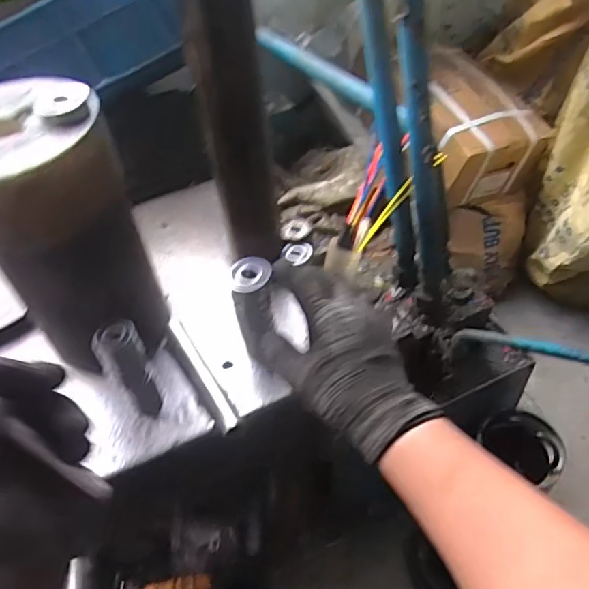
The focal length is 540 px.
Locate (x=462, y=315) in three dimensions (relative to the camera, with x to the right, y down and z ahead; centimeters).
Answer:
(22.0, 2.8, 70.4)

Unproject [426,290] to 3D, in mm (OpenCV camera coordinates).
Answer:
(163, -5, 665)

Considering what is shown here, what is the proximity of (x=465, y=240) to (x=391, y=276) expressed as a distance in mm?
419

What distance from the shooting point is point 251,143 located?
0.523 metres

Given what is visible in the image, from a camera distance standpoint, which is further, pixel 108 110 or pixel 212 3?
pixel 108 110

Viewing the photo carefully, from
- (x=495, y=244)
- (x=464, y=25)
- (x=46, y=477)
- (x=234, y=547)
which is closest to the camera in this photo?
(x=46, y=477)

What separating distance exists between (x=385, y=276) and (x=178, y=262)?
0.282 meters

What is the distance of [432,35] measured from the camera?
1.284 metres

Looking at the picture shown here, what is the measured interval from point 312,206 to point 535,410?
1.933 feet

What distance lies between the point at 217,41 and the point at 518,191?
85.3 centimetres

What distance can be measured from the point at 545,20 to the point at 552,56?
8.1 centimetres

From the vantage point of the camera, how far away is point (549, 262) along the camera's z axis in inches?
40.15

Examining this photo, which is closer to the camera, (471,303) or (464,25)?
(471,303)

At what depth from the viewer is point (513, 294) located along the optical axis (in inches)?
46.27

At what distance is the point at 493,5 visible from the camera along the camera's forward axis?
1266mm

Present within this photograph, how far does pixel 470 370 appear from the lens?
2.426 feet

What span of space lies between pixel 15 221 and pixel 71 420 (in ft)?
0.525

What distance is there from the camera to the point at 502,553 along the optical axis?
1.054ft

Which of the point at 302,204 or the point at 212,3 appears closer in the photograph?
the point at 212,3

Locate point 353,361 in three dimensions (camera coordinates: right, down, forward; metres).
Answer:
(0.045, 0.051, 0.408)

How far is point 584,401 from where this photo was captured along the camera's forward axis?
0.991 m

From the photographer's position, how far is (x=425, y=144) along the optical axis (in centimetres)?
53.9

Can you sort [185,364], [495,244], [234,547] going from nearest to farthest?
[185,364] < [234,547] < [495,244]
